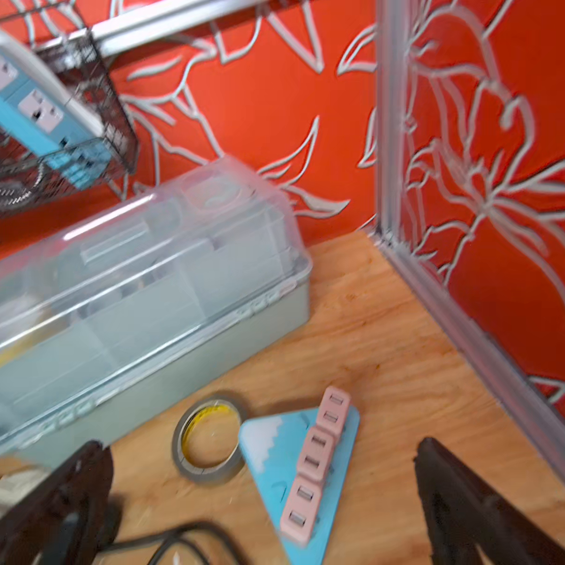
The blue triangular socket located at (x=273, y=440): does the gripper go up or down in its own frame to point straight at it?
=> down
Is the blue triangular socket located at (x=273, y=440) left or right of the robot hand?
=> right
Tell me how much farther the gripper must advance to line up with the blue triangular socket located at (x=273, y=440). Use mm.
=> 165
